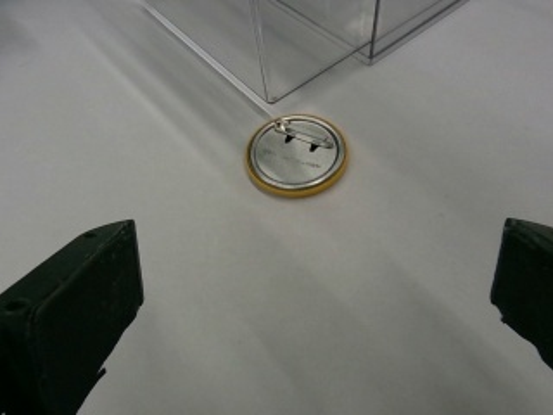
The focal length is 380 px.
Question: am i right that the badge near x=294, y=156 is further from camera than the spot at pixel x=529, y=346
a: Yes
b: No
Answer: a

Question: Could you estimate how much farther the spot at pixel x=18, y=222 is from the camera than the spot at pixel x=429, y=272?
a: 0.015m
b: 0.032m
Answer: b

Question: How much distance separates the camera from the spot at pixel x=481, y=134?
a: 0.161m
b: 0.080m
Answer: a

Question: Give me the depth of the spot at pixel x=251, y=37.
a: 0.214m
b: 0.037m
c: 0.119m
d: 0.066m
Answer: a

